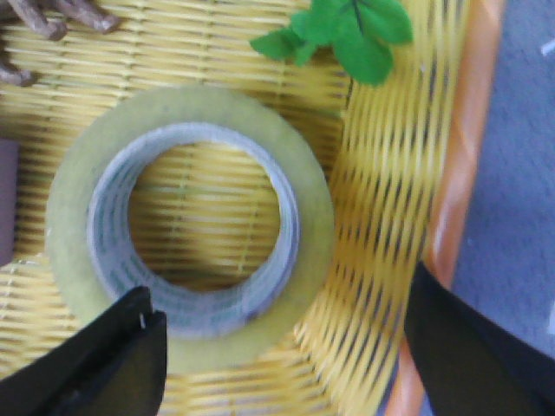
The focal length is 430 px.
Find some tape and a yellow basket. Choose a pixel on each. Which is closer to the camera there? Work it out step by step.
Tape: at (220, 328), depth ≈ 17.2 cm
Yellow basket: at (376, 139), depth ≈ 19.3 cm
Depths: 17.2 < 19.3
Closer: tape
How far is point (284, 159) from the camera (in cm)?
17.0
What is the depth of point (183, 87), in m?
0.165
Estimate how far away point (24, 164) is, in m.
0.208
